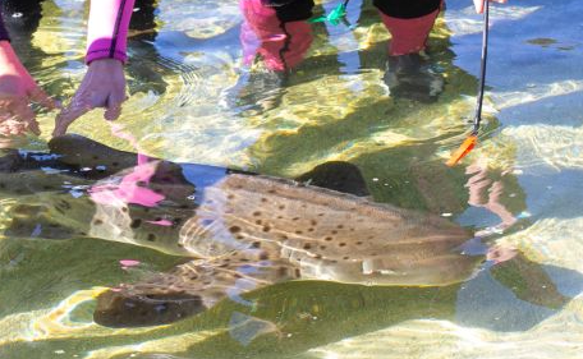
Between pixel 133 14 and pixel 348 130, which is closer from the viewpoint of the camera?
pixel 348 130

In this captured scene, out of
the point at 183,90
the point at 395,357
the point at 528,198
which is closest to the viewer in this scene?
the point at 395,357

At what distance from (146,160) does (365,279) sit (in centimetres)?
88

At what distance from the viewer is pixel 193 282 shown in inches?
116

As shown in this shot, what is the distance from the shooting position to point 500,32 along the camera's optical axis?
15.2 feet

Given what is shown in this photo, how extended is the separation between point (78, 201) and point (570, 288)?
1473 mm

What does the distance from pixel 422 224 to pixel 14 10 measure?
2296 mm

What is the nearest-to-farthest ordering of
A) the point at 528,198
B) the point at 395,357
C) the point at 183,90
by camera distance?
the point at 395,357, the point at 528,198, the point at 183,90

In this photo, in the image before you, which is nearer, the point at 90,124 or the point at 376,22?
the point at 90,124

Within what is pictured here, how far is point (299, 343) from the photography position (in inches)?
112

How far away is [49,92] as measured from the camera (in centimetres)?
429

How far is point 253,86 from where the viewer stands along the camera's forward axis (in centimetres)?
426

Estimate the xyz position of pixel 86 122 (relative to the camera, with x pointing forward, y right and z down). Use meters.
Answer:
(3.81, -0.74, -0.21)

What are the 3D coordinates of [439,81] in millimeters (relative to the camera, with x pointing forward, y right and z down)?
(4163, 586, -391)

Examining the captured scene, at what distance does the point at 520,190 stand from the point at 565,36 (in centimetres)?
140

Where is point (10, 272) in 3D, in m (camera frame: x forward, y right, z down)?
(3.24, -0.86, 0.28)

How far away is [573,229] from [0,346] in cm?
169

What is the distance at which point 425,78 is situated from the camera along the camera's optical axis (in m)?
4.16

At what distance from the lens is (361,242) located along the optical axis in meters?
2.86

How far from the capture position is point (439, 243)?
286 cm

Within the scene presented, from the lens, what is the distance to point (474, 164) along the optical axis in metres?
3.58

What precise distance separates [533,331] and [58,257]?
4.79 ft

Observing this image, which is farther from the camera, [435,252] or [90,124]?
[90,124]
